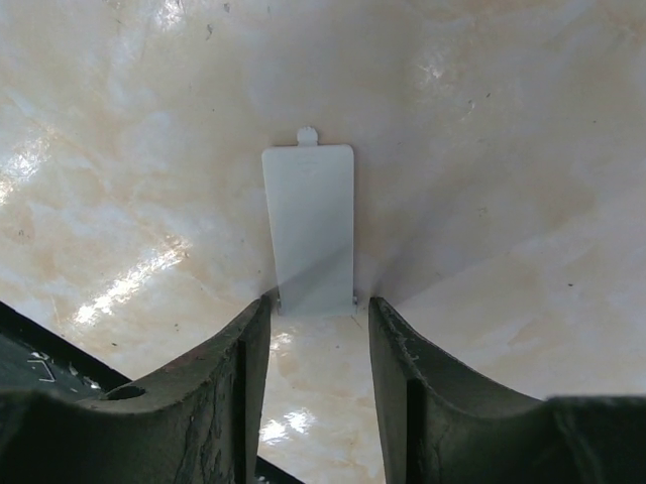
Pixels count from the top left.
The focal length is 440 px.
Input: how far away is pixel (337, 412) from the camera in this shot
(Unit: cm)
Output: About 18.9 cm
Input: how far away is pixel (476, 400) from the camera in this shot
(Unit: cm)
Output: About 6.6 cm
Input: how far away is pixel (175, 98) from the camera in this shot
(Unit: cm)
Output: About 10.7 cm
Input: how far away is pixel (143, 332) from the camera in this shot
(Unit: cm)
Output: About 15.8 cm
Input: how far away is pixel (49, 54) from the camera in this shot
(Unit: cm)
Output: About 10.1 cm
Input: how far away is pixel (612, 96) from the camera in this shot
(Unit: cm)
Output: About 10.6 cm
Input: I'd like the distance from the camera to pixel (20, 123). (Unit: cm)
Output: About 11.1 cm
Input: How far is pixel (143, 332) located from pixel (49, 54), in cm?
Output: About 9.5 cm
